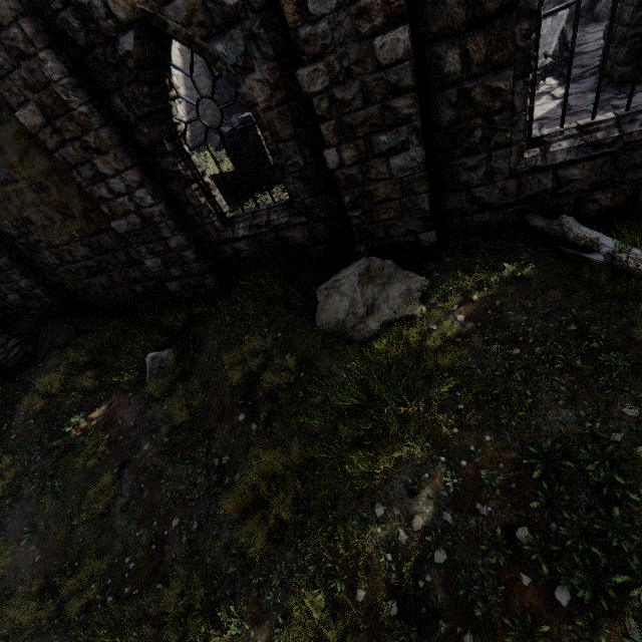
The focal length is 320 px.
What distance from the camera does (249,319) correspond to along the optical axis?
586 centimetres

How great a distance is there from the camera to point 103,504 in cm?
511

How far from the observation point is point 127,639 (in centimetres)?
391

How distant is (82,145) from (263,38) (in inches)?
138

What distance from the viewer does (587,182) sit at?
15.2 ft

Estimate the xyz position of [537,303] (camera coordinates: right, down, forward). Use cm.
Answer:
(269, -22, 399)

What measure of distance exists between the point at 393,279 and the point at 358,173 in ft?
5.54

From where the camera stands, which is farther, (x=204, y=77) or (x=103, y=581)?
(x=204, y=77)

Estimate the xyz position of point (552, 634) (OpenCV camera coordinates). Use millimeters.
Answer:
(1694, 2296, 2352)

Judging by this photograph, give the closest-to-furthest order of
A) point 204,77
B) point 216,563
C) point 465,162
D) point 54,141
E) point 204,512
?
point 216,563
point 204,512
point 465,162
point 54,141
point 204,77

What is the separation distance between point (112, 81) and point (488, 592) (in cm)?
767

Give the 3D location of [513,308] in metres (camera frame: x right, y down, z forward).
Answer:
(2.56, -0.17, 4.27)

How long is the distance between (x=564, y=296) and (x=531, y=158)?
6.76 feet

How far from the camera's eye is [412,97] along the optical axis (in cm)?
400

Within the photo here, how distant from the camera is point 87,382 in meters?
7.00

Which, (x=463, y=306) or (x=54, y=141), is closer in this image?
(x=463, y=306)

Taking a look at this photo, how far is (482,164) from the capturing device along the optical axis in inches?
185

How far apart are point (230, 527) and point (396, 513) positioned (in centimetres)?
219

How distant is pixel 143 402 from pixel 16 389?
395 centimetres

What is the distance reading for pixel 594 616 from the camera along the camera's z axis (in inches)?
91.7

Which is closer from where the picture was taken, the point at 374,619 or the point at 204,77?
the point at 374,619

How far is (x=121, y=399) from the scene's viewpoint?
670 centimetres

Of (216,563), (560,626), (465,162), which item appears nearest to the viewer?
(560,626)
